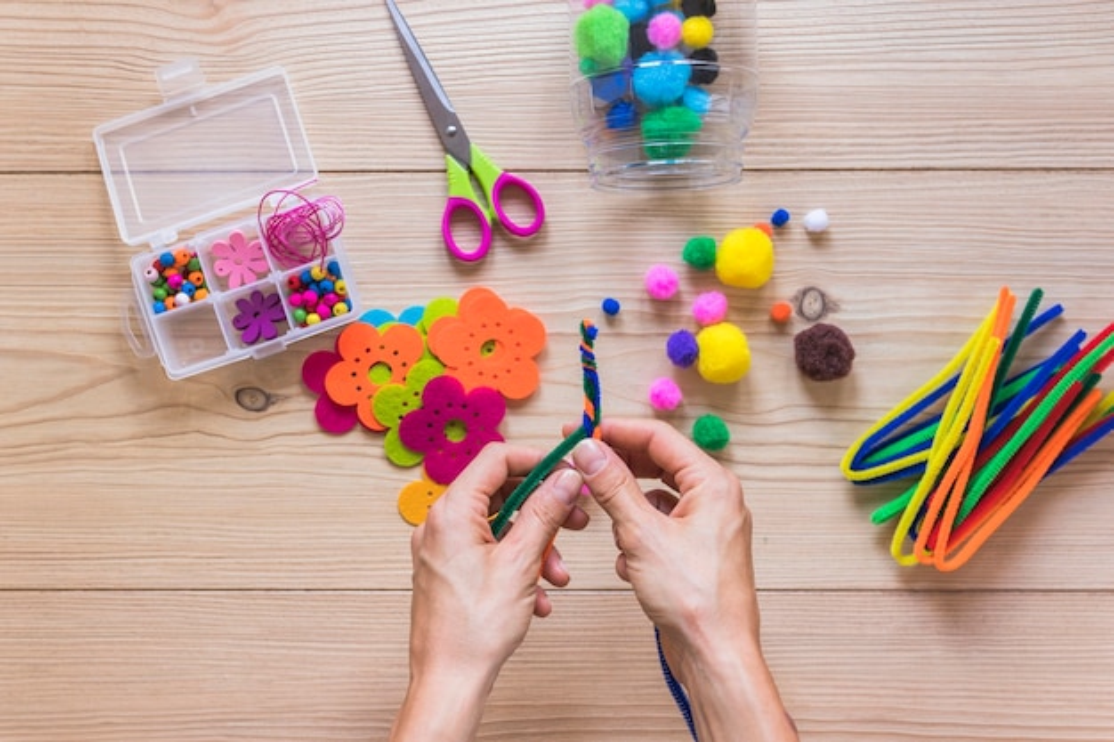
How much farther from the viewer is the felt flower shape near 490,344 than point 484,607?
=> About 13.6 cm
Do you think point 435,616 or the plastic box lid is closer to the camera?
=> Point 435,616
Give an estimate of the distance between point 435,616 and the plastic box lid near 201,152.
=> About 33.3 cm
